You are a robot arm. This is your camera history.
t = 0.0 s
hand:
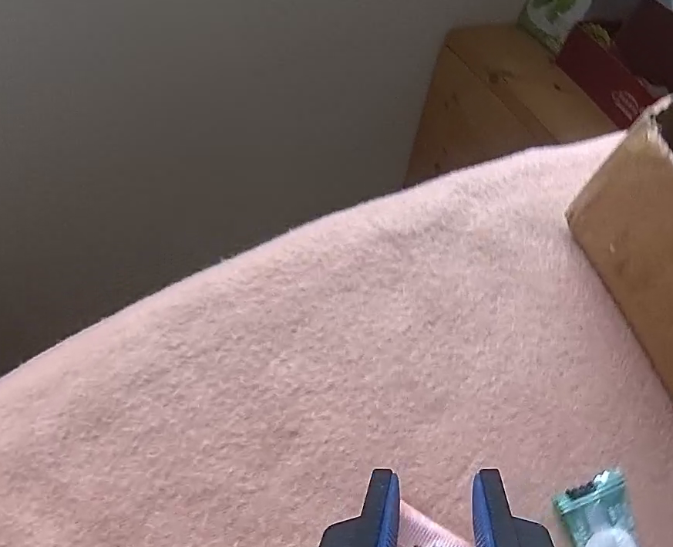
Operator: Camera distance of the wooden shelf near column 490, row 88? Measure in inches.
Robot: 24.8 in, roughly.
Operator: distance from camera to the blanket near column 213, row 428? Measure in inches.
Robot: Roughly 5.1 in.
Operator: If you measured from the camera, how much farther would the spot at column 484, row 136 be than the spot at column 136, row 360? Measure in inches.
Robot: 21.6 in farther.
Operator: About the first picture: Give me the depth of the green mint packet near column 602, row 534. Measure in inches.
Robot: 4.3 in, roughly.
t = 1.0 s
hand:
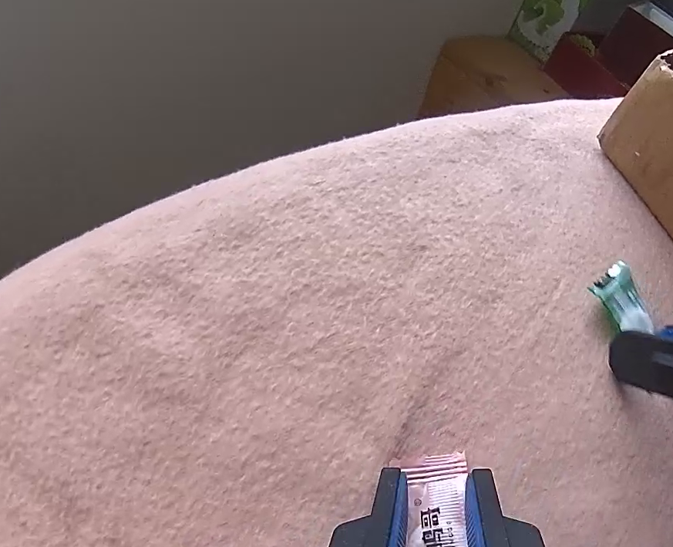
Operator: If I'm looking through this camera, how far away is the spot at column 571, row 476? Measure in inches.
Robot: The spot at column 571, row 476 sits about 4.8 in away.
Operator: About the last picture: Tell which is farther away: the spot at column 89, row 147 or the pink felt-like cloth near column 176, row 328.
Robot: It's the spot at column 89, row 147.
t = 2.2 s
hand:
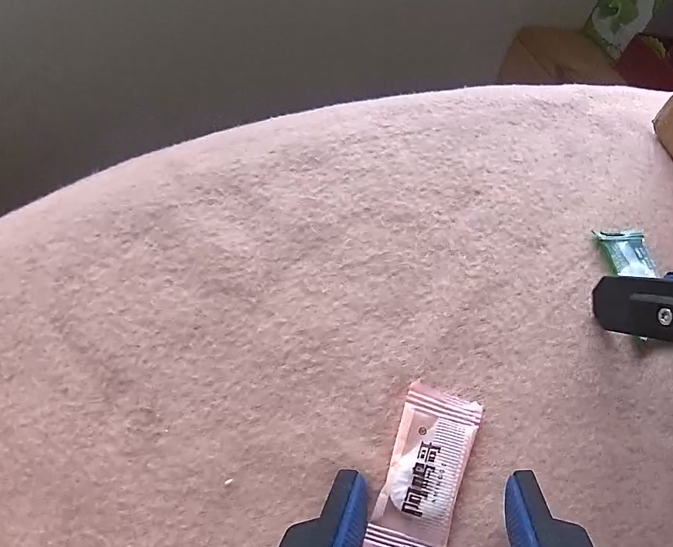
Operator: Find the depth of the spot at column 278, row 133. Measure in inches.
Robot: It's roughly 7.0 in from the lens.
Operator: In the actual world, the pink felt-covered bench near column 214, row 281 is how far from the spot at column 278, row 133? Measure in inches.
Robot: Around 2.6 in.
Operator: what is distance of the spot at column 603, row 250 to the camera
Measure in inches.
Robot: Roughly 6.3 in.
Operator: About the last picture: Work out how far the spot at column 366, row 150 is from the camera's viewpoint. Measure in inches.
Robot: I'd estimate 6.9 in.
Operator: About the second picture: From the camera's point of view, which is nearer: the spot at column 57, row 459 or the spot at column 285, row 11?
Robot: It's the spot at column 57, row 459.
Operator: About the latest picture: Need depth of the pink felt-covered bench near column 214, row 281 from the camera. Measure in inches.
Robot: Roughly 5.7 in from the viewpoint.
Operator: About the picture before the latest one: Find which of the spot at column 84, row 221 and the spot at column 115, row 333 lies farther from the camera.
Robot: The spot at column 84, row 221 is farther.
